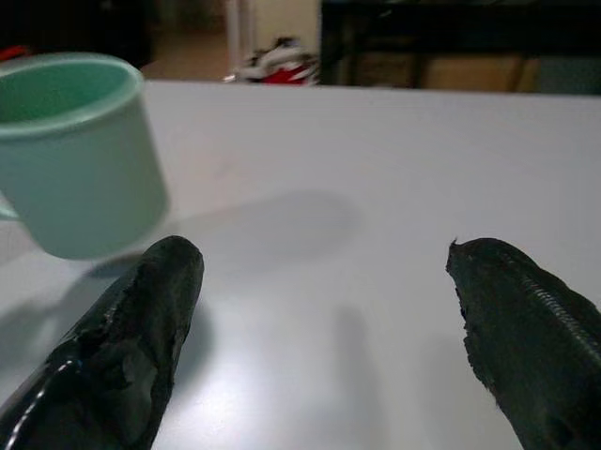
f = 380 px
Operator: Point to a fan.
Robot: I'd need a view that shows the fan, and this one doesn't.
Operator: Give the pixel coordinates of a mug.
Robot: (76, 155)
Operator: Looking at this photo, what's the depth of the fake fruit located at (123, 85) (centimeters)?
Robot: No fake fruit in view, so I can't say.
